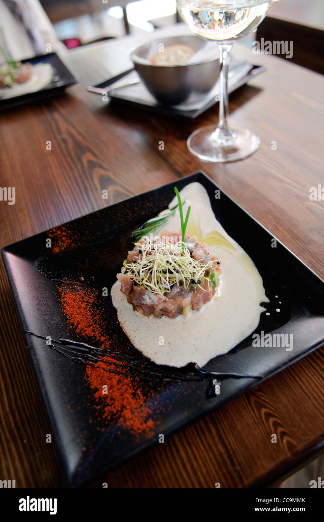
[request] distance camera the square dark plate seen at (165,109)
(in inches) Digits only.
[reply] 22.2
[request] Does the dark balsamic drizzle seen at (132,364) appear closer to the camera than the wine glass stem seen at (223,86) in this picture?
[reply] Yes.
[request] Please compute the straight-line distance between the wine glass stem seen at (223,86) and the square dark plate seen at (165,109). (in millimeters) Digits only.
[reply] 98
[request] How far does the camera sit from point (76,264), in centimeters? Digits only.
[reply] 39.6
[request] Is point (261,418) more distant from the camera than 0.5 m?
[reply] No.
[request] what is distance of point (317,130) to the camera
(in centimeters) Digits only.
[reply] 51.9
